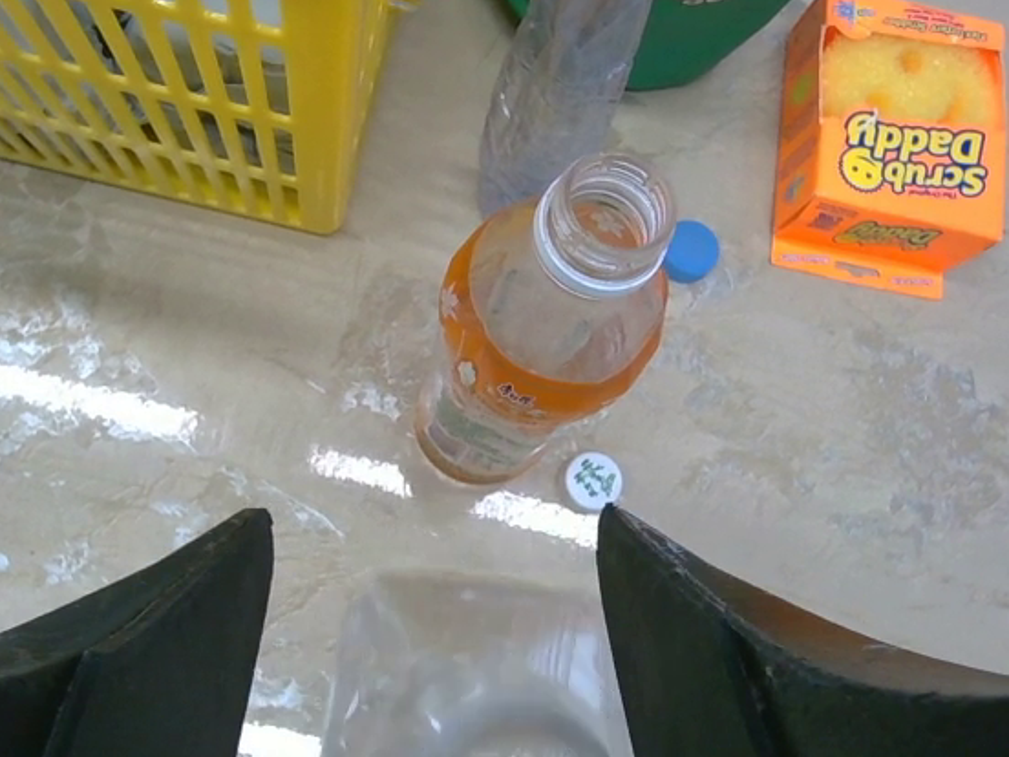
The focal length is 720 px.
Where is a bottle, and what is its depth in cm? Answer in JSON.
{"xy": [556, 287], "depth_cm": 16.8}
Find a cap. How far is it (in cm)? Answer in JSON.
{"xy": [693, 251], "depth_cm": 38.4}
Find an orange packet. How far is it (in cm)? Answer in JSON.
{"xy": [885, 198], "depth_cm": 36.7}
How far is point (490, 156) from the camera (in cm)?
34.0
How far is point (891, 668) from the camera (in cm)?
6.8
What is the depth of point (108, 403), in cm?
35.1
